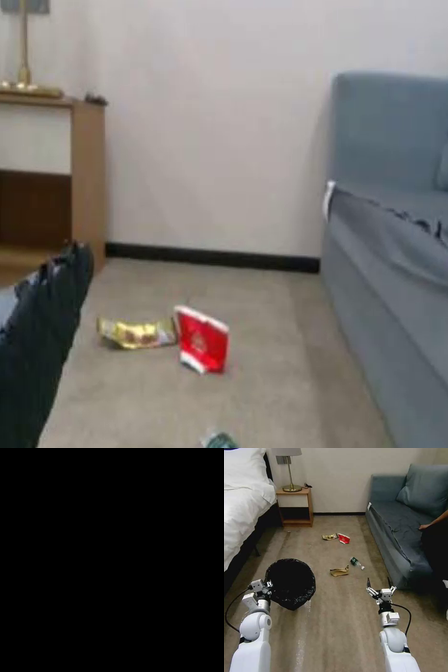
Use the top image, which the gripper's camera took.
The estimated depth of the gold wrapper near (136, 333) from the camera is 46.9 in.
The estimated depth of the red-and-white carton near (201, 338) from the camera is 42.6 in.
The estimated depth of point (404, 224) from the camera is 33.9 in.
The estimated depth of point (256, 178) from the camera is 71.2 in.
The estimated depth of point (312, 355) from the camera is 45.9 in.
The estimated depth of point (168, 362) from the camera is 43.1 in.
